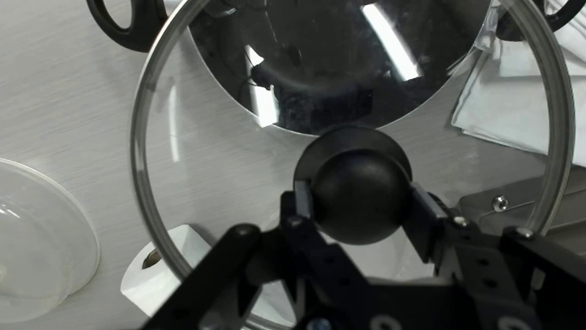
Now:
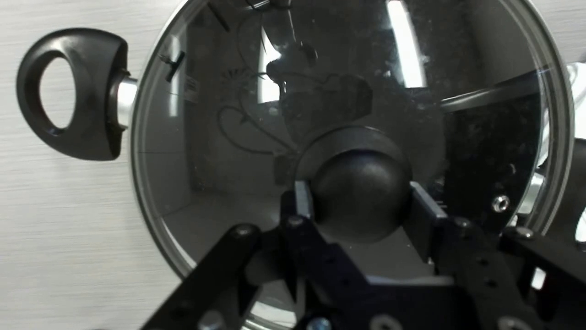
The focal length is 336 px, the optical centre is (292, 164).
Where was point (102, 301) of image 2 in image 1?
[181, 201]
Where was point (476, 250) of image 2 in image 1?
on the gripper
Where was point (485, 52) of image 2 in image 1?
out of view
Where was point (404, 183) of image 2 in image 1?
moved
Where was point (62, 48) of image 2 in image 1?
out of view
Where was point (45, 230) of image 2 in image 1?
[121, 151]
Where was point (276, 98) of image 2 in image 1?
out of view
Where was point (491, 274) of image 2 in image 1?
on the gripper
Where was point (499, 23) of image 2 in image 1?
out of view
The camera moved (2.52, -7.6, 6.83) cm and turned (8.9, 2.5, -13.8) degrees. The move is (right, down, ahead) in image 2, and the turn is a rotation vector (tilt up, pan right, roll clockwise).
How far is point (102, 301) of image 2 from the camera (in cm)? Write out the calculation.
Match in image 1: (181, 201)
Lens distortion: small
Without the rotation = (181, 201) rotated by (-8.9, -2.5, 13.8) degrees = (149, 225)
Parallax in y = 225 - 301 = -76 px
Pixels from centre = 225 - 164 = 61 px
Depth = (focal length × move down - pixels from centre × move ahead) / parallax = (336 × (-7.6) - 61 × 6.83) / (-76) = (-2553.6 - 416.63) / (-76) = -2970.23 / (-76) = 39.1 cm
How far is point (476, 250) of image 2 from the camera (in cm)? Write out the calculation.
Match in image 1: it moves with the camera, so can't triangulate
Estimated depth ≈ 10.3 cm
